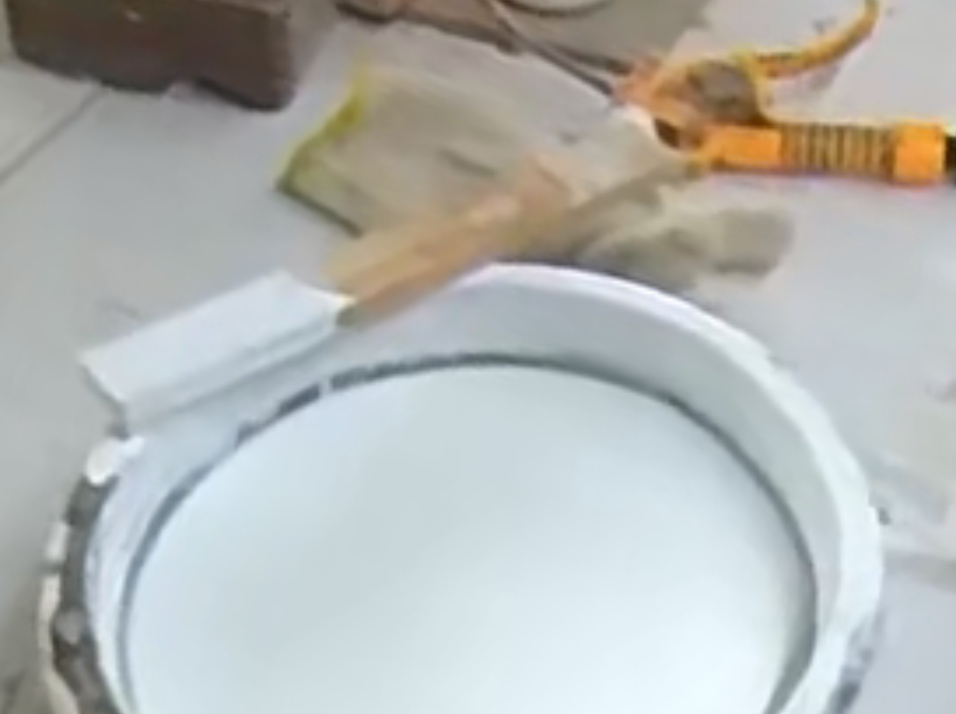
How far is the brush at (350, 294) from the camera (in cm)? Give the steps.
Edge pixels: (99, 398), (651, 166)
Real size parallel to the image plane ≈ 18.6 cm
Apparent size = √((651 − 99)² + (398 − 166)²) = 599 px
Focal length ≈ 2100 px
Depth = focal length × real size ÷ apparent size = 2100 × 18.6 ÷ 599 = 65.2 cm
